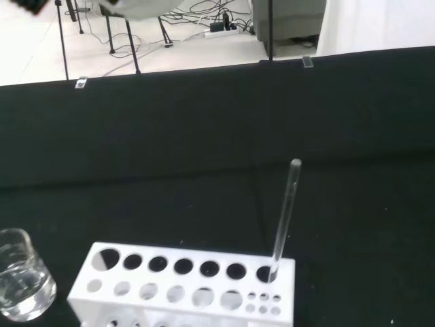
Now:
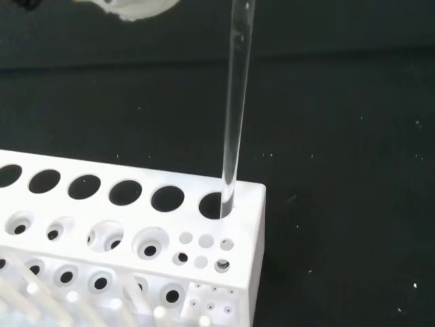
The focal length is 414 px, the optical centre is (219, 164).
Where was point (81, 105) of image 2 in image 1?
[149, 205]
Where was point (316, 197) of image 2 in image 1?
[323, 265]
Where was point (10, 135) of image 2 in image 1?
[102, 230]
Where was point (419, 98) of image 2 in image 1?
[387, 190]
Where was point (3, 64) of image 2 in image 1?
[86, 175]
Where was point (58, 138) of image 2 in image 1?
[137, 230]
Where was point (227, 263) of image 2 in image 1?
[278, 309]
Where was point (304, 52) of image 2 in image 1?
[303, 158]
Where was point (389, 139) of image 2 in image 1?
[369, 221]
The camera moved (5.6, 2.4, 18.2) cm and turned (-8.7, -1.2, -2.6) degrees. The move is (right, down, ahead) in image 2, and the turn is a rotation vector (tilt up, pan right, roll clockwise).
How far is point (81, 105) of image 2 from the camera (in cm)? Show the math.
In image 1: (149, 205)
Lens distortion: small
Corrected for the turn = (149, 205) rotated by (8.7, 1.2, 2.6) degrees = (158, 139)
Disparity in x = 158 - 81 = 77 px
Pixels from centre = 158 - 219 = -61 px
Depth = (focal length · move right - pixels from centre · move ahead) / disparity = (414 · 5.6 - (-61) · 18.2) / 77 = (2318.4 - (-1110.2)) / 77 = 3428.6 / 77 = 44.5 cm
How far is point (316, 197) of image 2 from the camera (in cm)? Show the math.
In image 1: (323, 265)
Lens distortion: small
Corrected for the turn = (323, 265) rotated by (8.7, 1.2, 2.6) degrees = (326, 205)
Disparity in x = 326 - 316 = 10 px
Pixels from centre = 326 - 219 = 107 px
Depth = (focal length · move right - pixels from centre · move ahead) / disparity = (414 · 5.6 - 107 · 18.2) / 10 = (2318.4 - 1947.4) / 10 = 371 / 10 = 37.1 cm
